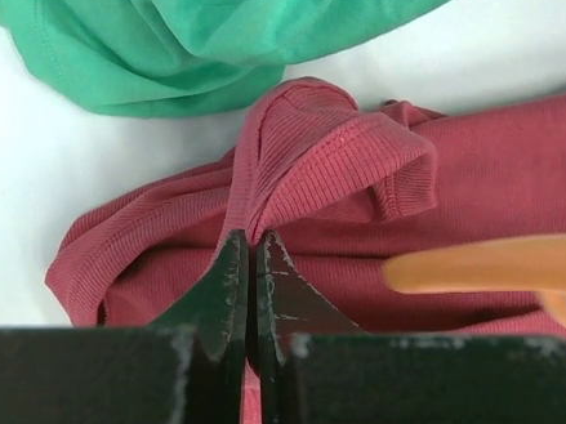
how far point (x=196, y=213) from point (x=186, y=217)
Measure in cm. ~0.5 centimeters.
Say whether point (x=459, y=14) is located less than 40 centimeters from the camera that shot this. True or false? True.
camera to point (x=364, y=272) distance pls
Measure in cm. ~21.4 centimeters.
